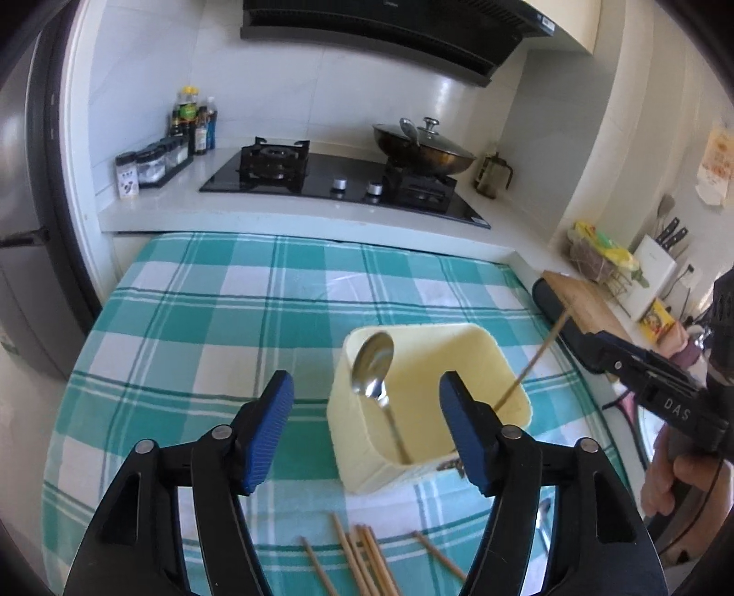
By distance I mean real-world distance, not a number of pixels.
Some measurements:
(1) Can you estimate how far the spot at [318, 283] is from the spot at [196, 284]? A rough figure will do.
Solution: 21 cm
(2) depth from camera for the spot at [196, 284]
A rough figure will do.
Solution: 41 cm
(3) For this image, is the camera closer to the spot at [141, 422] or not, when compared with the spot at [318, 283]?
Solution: yes
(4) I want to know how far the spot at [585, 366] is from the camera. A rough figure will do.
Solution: 41 cm
